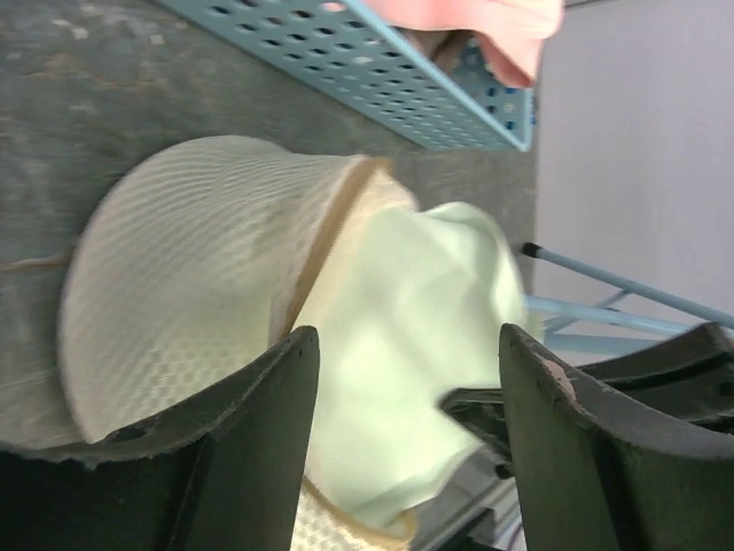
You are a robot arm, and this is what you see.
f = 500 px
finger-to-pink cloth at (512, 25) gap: 25.8 cm
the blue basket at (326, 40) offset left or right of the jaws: left 3.6 cm
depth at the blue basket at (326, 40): 22.0 cm
